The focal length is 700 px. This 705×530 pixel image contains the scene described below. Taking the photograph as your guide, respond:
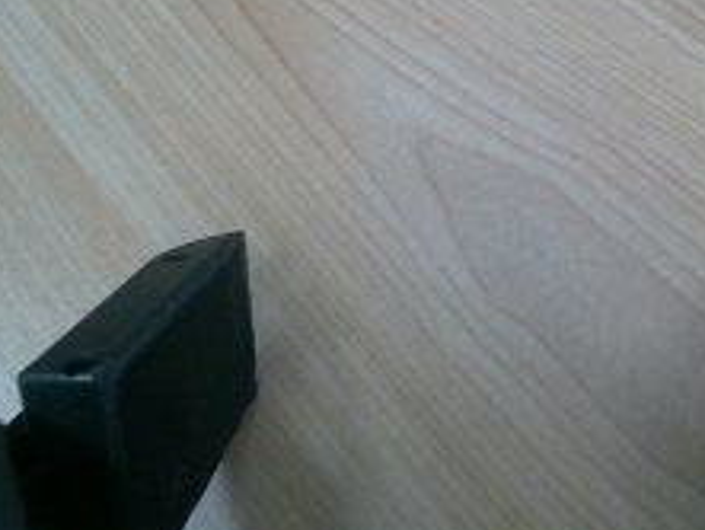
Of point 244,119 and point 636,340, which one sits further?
point 244,119

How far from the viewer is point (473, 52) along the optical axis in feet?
0.42

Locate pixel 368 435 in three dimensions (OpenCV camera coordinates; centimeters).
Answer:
(0.3, 2.4, 10.1)

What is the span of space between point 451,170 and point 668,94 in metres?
0.04

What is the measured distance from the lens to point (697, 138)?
115 mm

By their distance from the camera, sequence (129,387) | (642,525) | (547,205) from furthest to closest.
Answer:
1. (547,205)
2. (642,525)
3. (129,387)

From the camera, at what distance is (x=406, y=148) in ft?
0.40

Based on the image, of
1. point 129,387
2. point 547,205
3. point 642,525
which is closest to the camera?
point 129,387

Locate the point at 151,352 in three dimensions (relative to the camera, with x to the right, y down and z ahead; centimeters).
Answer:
(-1.9, 0.8, 7.0)

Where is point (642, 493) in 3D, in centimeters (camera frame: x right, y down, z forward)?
(4.0, 3.2, 9.2)

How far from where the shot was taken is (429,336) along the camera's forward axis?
4.17 inches

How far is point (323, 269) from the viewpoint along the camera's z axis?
113 mm

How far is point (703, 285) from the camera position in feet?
0.34

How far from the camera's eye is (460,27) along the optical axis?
0.434 ft

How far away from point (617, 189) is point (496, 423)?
4.5 centimetres

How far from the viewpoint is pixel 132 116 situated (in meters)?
0.13

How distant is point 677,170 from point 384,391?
0.06 meters

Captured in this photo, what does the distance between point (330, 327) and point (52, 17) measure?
0.09 meters

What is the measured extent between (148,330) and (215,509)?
0.04 meters

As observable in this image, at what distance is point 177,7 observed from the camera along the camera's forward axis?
0.14 m

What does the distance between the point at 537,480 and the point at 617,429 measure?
0.55 inches

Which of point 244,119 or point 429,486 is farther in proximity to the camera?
point 244,119

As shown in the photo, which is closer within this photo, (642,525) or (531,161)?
(642,525)
